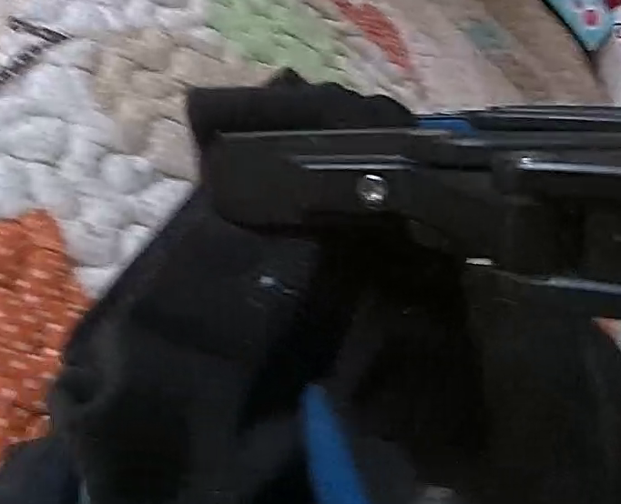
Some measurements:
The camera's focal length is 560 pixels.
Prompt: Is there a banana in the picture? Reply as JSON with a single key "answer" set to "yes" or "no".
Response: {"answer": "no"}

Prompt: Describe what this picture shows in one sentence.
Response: A blurry close-up shows a black gripper-like device over dark fabric lying on a colourful quilted cover.

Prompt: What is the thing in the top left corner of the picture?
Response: a patterned quilted cover

Prompt: Depth to the black pants at column 208, row 328, please. (Unit: inches) Digits only.
Response: 4.4

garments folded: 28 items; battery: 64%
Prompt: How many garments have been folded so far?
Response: 28 items

Prompt: Tell me which of the spot at pixel column 0, row 244 and the spot at pixel column 116, row 190 sits nearer to the lens.
Response: spot at pixel column 0, row 244

Prompt: need distance the spot at pixel column 13, row 382 to the spot at pixel column 468, row 76
(Unit: inches) Digits only.
Response: 17.3

